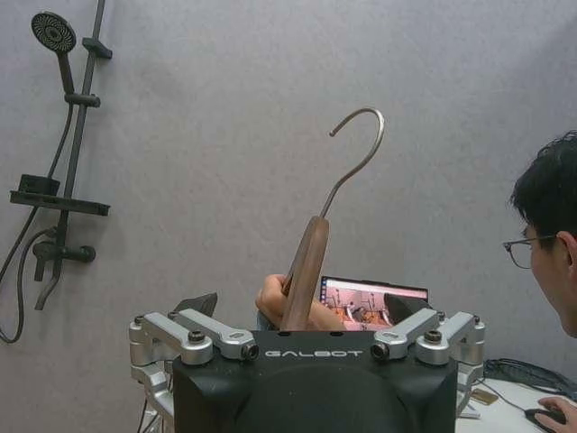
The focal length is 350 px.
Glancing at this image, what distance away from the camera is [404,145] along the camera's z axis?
4.246 feet

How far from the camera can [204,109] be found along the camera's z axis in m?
1.28

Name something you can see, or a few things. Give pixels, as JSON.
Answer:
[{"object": "metal hook", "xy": [380, 131]}]

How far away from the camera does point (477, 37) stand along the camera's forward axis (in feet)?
4.32

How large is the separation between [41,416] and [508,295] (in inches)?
67.29

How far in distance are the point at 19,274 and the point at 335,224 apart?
3.647 feet

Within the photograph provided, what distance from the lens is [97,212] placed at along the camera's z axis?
3.847 ft

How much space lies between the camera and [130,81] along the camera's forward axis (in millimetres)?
1274

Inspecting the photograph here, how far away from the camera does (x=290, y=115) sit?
1.29m

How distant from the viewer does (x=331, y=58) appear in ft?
4.26

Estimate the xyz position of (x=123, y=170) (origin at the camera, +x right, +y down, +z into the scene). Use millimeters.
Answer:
(-582, -175, 1261)

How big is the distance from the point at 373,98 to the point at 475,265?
0.71m

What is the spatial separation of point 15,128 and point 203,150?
2.208ft

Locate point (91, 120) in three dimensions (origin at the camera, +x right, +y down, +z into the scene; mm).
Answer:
(-699, -358, 1266)

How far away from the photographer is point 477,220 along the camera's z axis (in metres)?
1.29
